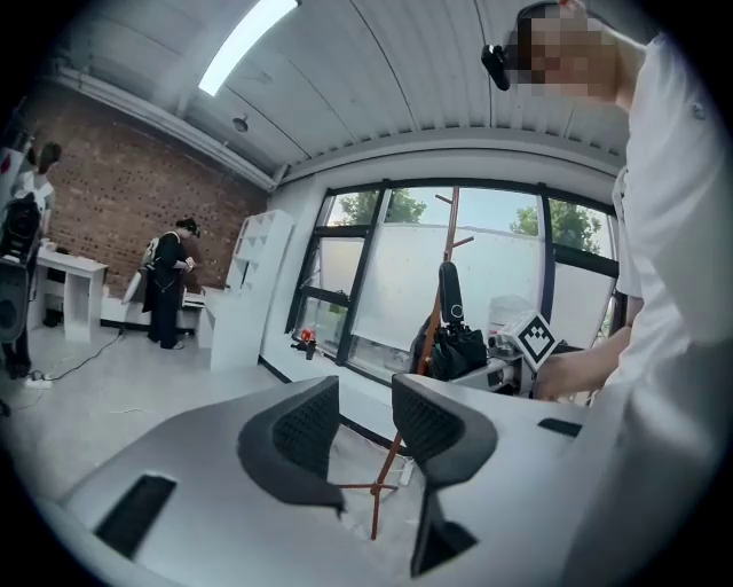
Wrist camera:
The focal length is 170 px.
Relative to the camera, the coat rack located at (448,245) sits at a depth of 66 centimeters.
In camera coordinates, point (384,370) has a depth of 166 centimeters.
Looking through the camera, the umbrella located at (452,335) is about 24 centimeters away.
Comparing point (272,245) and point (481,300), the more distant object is point (272,245).
